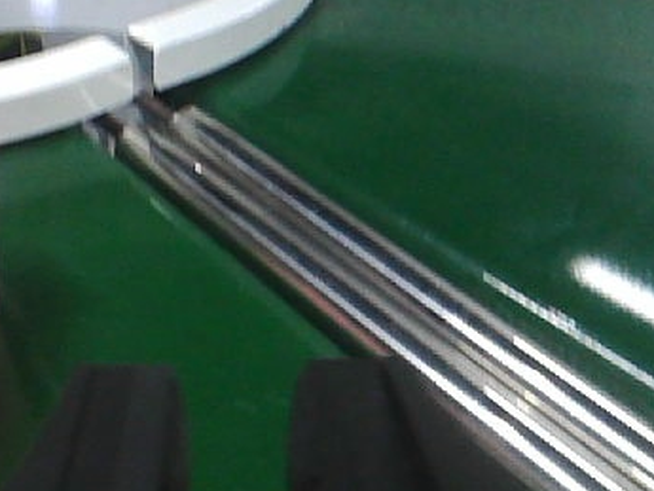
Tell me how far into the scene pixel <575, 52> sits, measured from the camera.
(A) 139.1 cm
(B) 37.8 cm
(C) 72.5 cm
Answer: C
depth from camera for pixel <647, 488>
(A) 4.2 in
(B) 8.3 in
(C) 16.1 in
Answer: C
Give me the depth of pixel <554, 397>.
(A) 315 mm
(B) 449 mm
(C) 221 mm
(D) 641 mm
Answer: B
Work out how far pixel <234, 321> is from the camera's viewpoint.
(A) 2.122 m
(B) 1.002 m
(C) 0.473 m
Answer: C
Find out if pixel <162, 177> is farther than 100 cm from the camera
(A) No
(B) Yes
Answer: A
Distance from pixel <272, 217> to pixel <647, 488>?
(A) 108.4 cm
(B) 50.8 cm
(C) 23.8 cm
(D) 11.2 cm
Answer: C
